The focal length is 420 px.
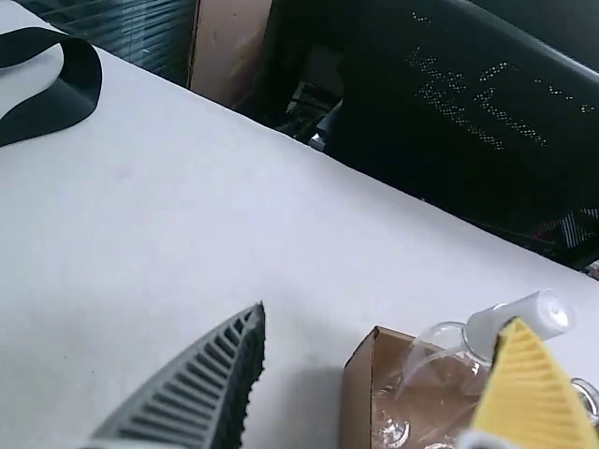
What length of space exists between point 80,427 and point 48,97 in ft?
1.014

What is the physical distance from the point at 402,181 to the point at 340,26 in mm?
1214

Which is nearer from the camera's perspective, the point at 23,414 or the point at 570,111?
the point at 23,414

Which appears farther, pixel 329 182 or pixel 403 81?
pixel 403 81

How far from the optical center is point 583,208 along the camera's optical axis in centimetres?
59.2

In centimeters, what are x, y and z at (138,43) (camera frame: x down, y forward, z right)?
(-42.7, 99.2, -37.8)

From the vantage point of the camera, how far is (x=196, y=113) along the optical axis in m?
0.476

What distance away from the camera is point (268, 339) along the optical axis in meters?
0.301

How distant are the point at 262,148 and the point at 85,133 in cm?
17.5

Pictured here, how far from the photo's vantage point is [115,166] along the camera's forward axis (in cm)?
37.7

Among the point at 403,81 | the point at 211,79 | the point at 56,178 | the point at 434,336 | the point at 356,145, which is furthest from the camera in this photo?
the point at 211,79

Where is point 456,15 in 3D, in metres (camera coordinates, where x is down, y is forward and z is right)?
(-0.226, 0.455, 0.168)

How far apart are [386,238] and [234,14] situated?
43.06 inches

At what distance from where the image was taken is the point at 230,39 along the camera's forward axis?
132.0 cm

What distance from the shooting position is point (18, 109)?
37.2cm

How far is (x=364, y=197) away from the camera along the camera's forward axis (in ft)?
1.523

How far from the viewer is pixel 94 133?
0.398m
